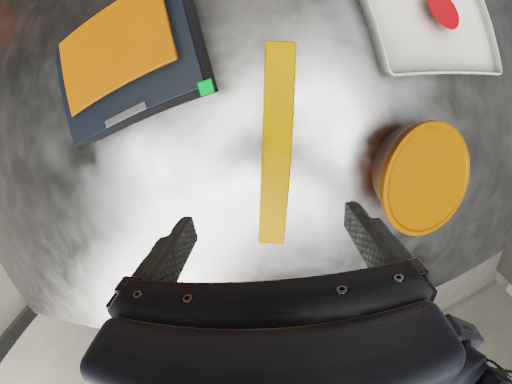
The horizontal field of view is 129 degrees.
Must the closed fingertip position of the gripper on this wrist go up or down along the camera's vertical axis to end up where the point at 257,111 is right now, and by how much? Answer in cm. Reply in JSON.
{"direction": "up", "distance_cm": 10.2}

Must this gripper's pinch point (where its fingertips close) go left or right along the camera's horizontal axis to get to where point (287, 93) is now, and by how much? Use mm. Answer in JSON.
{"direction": "right", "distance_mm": 21}

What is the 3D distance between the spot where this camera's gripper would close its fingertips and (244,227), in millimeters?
106

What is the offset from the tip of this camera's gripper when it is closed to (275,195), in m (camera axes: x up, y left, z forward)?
(0.018, -0.011, 0.077)

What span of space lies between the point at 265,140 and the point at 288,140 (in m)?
0.023

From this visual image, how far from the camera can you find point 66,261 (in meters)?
0.316

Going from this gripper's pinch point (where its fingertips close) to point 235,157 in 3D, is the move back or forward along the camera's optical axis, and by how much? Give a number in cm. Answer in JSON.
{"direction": "forward", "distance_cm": 7.2}

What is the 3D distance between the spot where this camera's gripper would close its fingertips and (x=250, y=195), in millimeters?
90

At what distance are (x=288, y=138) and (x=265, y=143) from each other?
0.023 meters

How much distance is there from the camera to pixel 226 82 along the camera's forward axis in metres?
0.207

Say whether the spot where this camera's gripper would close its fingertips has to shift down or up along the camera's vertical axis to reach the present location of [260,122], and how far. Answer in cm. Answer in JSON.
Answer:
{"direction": "up", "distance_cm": 9.1}

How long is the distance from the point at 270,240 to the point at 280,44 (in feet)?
0.690

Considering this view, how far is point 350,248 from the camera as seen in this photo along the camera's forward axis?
26.8cm

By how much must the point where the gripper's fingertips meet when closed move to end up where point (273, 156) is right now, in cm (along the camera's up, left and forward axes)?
(5.7, -0.8, 6.2)

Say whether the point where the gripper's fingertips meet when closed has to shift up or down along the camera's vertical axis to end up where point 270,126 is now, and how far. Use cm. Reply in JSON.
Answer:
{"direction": "up", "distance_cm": 8.5}

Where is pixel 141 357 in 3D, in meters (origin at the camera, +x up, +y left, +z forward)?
(-0.045, 0.031, 0.044)

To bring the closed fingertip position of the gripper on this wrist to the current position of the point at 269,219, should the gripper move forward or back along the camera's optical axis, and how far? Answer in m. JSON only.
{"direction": "forward", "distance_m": 0.087}

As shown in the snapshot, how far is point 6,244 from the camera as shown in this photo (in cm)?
33.5

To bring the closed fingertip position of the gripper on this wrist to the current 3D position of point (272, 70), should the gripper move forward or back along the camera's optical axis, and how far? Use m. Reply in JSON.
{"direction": "forward", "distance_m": 0.032}

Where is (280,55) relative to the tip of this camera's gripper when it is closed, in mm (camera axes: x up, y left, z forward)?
(151, -14, 26)
